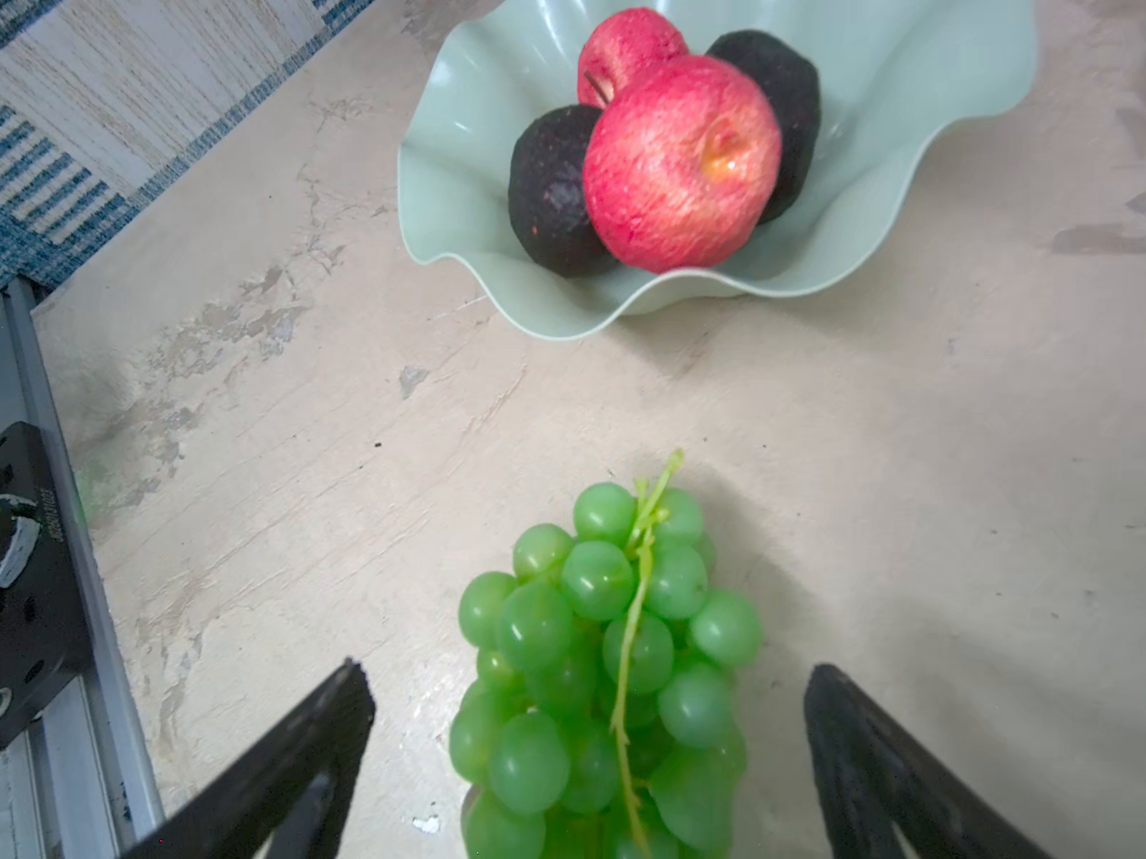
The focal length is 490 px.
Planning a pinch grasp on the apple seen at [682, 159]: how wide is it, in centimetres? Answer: 5.5 cm
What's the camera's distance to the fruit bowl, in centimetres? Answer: 16.6 cm
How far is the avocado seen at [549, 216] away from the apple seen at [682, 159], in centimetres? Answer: 6.2 cm
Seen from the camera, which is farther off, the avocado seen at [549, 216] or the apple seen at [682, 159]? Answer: the avocado
